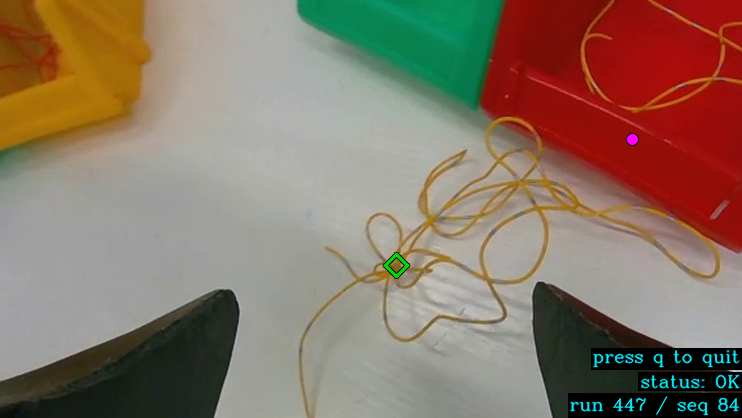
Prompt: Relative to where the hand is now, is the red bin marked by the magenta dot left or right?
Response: right

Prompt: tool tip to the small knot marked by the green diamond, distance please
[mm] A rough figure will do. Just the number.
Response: 103

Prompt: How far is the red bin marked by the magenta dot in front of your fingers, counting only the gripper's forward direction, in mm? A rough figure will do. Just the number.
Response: 69

